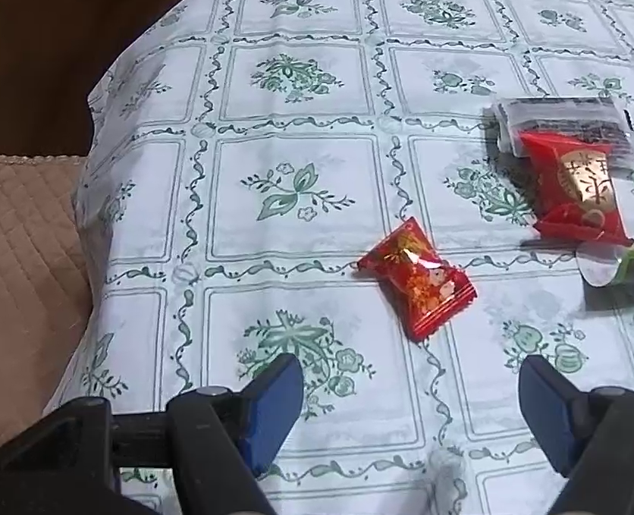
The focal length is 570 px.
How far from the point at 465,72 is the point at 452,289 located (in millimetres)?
170

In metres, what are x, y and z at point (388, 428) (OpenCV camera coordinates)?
(0.026, 0.066, 0.209)

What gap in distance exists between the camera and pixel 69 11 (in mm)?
1683

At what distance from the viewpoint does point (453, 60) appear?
34.2cm

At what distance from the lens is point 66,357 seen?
576mm

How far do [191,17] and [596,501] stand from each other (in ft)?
1.26

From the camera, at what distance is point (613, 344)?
0.744 feet

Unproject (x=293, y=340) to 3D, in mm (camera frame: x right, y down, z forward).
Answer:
(-10, 34, 230)

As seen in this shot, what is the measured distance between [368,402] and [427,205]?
0.344 ft

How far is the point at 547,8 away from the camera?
15.29 inches

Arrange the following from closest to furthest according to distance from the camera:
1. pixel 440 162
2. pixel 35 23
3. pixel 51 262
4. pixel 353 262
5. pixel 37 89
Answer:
pixel 353 262 < pixel 440 162 < pixel 51 262 < pixel 37 89 < pixel 35 23

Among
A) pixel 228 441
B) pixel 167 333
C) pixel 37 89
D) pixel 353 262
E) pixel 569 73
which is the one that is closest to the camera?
pixel 228 441

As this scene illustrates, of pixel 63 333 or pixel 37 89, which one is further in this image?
pixel 37 89

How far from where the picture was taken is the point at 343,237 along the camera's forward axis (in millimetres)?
261

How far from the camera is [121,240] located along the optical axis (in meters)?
0.26

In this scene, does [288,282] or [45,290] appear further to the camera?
[45,290]

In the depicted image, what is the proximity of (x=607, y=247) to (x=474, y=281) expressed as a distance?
0.08 m

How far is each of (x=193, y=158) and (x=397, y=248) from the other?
0.393 ft

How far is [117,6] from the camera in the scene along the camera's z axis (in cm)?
169.2

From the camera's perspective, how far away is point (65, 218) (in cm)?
67.7

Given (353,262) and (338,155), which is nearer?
(353,262)

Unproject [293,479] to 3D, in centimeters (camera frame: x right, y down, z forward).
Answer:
(-1.1, 8.2, 19.8)

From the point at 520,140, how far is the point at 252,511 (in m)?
0.25
